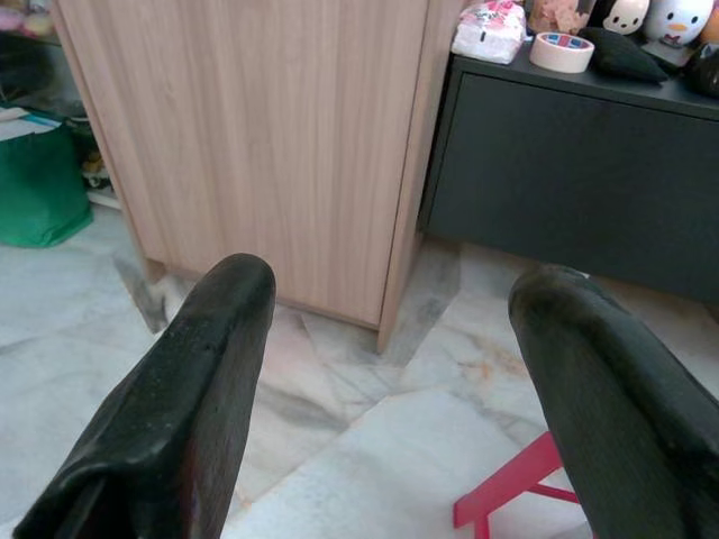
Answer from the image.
- How far away does the surface at (562, 49) sit from the point where this was shot? Tell me briefly.
- Depth: 679 millimetres.
- Can you tell me which is farther away, the surface at (158, 259) or the surface at (221, 349)? Tell me briefly.
- The surface at (158, 259) sits farther back.
- How far does the camera sit from the surface at (390, 26)? Tell me briefly.
- Approximately 537 millimetres.
- Report the depth value at the surface at (434, 498). Tell me briefly.
- Around 753 millimetres.
- I'd like the distance from the camera to the surface at (580, 355). Tell me briefly.
- Around 75 millimetres.
- Check: the surface at (390, 267) nearer than 2000 millimetres to camera? (yes/no)
- Yes.
- Let me check the distance from the surface at (562, 49) to the surface at (580, 355). Tell me briefly.
- About 744 millimetres, straight-line.
